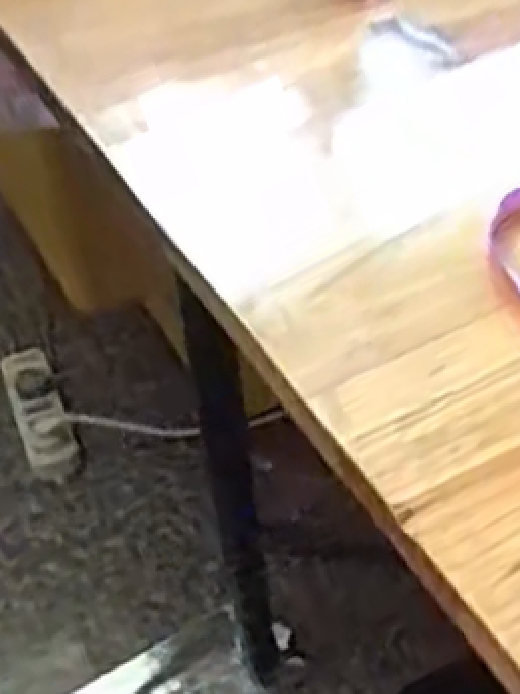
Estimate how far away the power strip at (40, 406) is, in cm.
138.5
